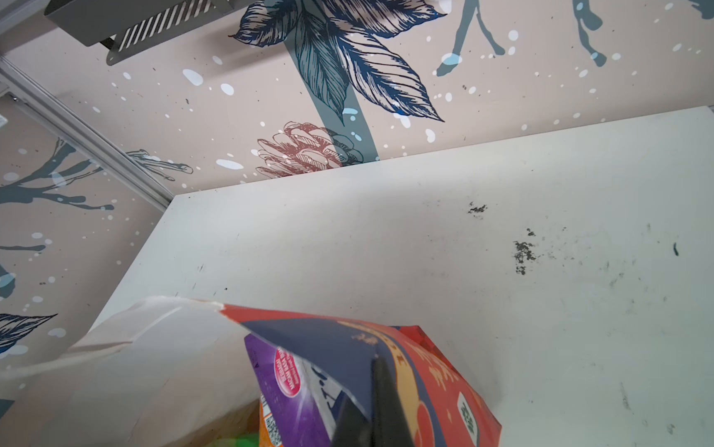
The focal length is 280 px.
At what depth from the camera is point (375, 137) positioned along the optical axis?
1.817 ft

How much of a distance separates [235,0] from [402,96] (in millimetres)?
293

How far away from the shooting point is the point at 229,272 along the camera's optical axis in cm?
55.7

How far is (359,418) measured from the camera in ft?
0.228

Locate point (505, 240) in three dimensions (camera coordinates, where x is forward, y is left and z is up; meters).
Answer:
(0.386, -0.211, -0.022)

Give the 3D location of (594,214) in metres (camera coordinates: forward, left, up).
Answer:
(0.358, -0.320, 0.011)

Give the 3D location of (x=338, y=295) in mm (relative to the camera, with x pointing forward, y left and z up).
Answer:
(440, 28, -104)

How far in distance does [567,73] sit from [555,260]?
270mm

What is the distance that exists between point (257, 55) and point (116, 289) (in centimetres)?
57.6

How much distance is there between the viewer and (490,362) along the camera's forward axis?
0.319m

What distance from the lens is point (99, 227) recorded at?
27.47 inches

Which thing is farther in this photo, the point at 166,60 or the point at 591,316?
the point at 166,60

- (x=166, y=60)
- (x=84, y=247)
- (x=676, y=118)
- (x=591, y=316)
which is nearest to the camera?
(x=591, y=316)

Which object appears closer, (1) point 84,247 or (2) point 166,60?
(2) point 166,60

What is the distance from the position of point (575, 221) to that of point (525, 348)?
0.588ft

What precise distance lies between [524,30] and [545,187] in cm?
21.2

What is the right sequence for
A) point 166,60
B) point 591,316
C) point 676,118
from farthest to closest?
point 166,60
point 676,118
point 591,316

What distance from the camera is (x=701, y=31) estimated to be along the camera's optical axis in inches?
12.82

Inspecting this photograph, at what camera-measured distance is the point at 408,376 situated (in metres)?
0.101

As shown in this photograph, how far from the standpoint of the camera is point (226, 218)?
65.5 cm

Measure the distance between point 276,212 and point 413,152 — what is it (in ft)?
1.020

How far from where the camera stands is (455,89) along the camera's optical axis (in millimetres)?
453
